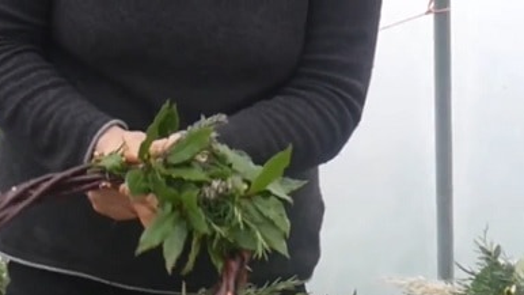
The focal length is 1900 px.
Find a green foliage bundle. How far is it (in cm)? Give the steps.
Location: (208, 195)
Edge pixels: (97, 159), (289, 230)
Size in pixels = √((289 − 97)² + (230 − 159)²) = 205 px
Actual size ≈ 17.9 cm
Distance = focal length × actual size / size in pixels = 1900 × 17.9 / 205 = 165.9 cm
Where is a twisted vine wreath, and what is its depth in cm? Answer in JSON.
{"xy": [179, 224], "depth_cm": 166.4}
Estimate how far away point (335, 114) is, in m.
2.271
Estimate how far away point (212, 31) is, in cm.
226.5
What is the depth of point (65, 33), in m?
2.283
